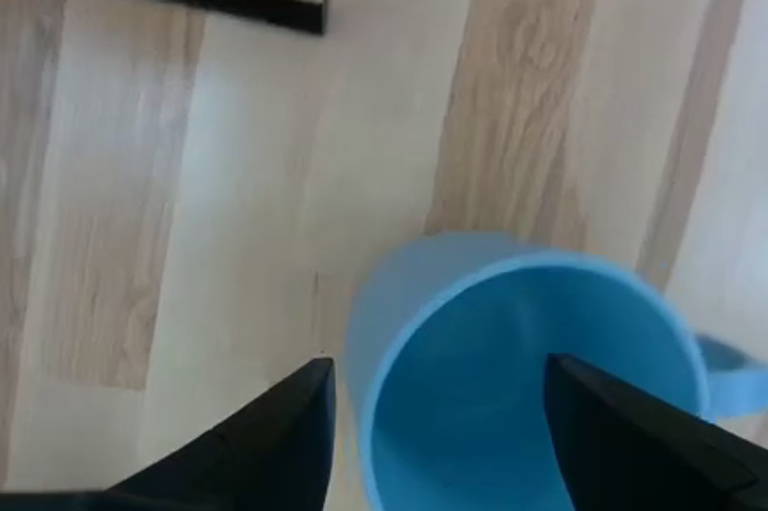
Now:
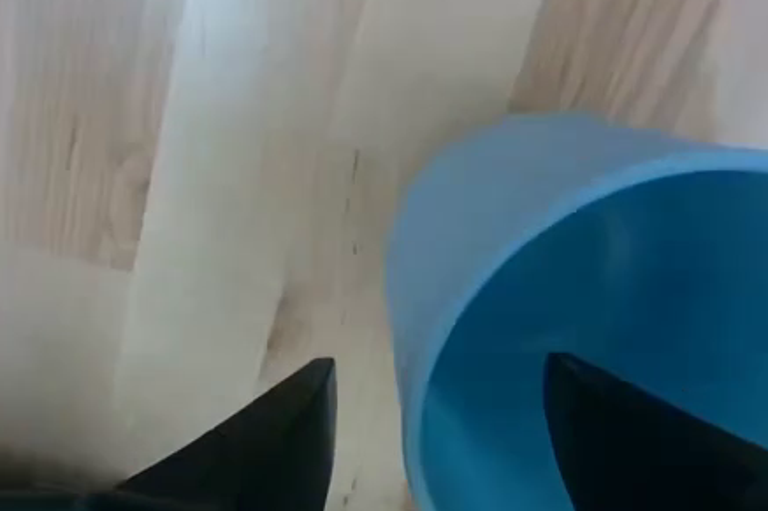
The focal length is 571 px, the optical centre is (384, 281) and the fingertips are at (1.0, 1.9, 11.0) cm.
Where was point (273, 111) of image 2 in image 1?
[248, 250]
